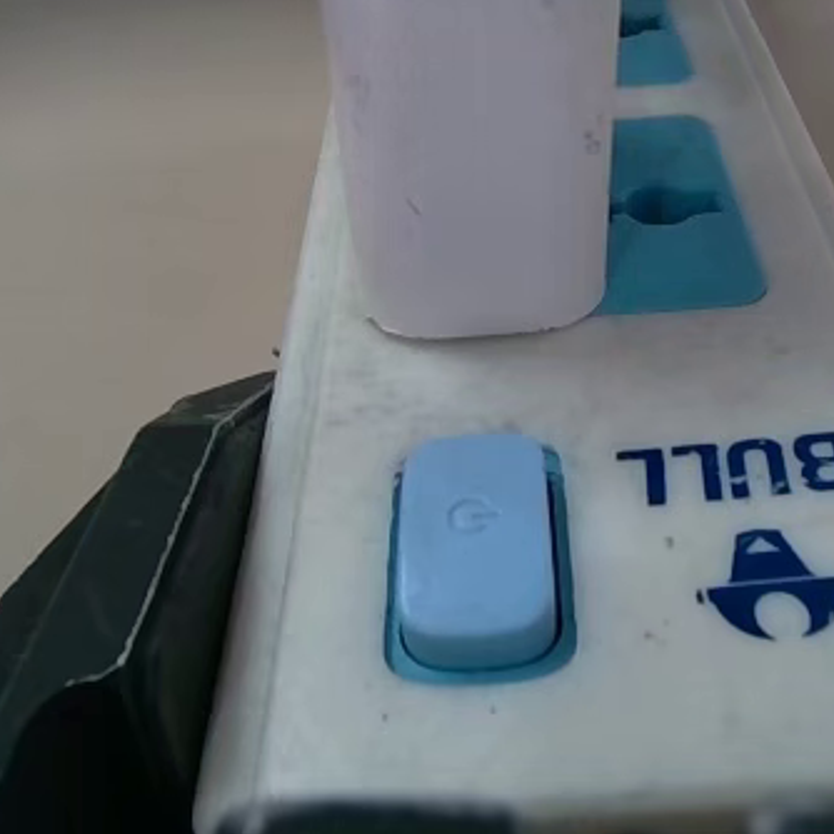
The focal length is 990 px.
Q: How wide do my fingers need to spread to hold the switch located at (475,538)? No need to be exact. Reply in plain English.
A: 11 mm or so.
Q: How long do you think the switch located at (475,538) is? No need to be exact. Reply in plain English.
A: Roughly 17 mm.
